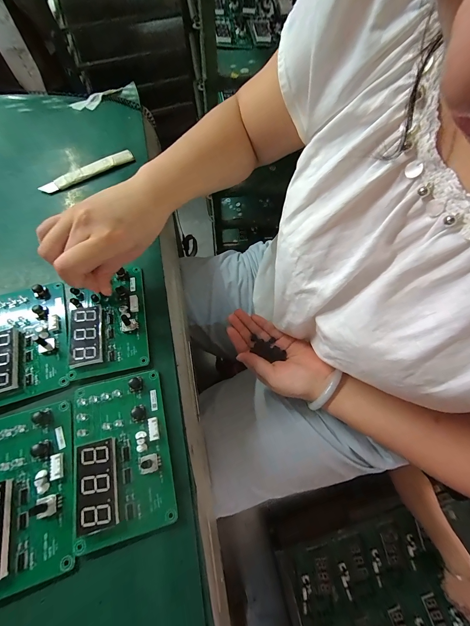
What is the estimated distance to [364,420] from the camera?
0.314 m

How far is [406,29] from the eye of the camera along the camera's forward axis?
168 millimetres

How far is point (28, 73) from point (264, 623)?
1768mm

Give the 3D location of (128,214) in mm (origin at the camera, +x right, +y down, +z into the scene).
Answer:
(-95, -89, 232)

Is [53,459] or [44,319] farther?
[44,319]

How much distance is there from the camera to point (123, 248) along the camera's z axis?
233 millimetres

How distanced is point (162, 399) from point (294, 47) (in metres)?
0.330

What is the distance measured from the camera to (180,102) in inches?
55.08

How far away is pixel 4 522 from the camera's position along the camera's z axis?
205 mm

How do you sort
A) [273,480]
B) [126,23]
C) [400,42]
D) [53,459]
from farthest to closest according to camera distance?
[126,23] > [273,480] > [53,459] > [400,42]

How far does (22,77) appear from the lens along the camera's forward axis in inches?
30.77

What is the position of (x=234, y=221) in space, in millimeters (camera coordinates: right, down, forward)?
(-1, -282, 797)

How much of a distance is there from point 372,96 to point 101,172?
13.85 inches

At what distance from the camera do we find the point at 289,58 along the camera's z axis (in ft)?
0.714

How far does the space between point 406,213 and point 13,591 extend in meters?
0.390

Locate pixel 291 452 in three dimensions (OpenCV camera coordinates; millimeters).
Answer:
(75, 182, 362)

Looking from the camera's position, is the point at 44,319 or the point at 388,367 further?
the point at 44,319

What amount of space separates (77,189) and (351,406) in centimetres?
46.4

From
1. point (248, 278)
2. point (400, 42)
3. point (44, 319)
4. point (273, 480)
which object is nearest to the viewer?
point (400, 42)

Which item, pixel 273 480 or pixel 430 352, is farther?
pixel 273 480

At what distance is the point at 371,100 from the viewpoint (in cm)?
19.3

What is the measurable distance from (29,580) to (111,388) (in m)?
0.134

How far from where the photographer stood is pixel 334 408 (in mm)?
325
